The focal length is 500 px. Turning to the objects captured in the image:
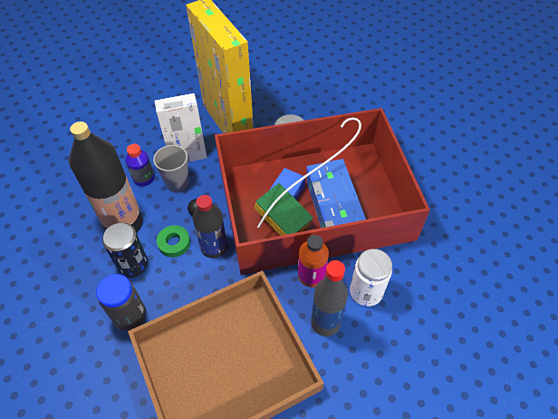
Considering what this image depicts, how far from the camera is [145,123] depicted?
133.0 centimetres

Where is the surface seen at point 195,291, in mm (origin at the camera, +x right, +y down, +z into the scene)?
(-175, 171, 1058)

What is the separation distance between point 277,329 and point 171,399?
0.236 meters

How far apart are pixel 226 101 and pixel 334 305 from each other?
1.801ft

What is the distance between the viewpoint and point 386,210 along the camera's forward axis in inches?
45.94

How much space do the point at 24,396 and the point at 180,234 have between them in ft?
1.391

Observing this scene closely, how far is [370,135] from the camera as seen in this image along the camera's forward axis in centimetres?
125.6

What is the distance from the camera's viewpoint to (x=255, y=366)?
38.03 inches

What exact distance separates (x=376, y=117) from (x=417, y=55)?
40.1 cm

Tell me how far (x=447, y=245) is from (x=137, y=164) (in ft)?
2.363

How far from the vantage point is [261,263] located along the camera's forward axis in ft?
3.464

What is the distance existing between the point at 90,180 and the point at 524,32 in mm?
1351

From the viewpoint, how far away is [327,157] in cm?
125.9

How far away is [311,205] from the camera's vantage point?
3.860 ft

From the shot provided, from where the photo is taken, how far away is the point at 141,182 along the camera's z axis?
1201 mm

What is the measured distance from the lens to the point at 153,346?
3.245 ft

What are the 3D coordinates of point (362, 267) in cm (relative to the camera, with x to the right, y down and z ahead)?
(15.8, 11.0, 94.6)

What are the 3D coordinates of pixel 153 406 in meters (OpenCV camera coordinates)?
(-0.229, 0.361, 0.929)
